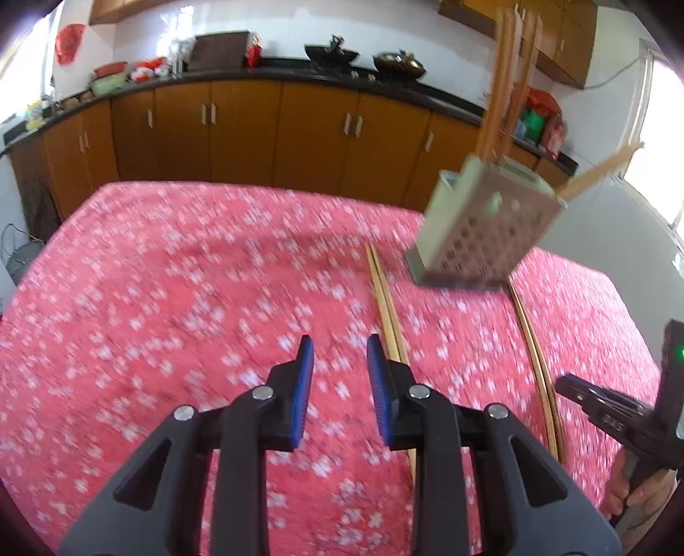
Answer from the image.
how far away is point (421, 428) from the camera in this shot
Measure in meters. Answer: 0.065 m.
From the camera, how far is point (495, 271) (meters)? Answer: 0.261 m.
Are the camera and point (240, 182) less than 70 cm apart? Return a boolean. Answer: False
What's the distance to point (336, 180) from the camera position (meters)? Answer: 1.395 m.
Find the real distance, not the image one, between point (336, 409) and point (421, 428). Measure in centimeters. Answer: 11.0 cm.
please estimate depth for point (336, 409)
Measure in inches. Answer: 6.4 in.
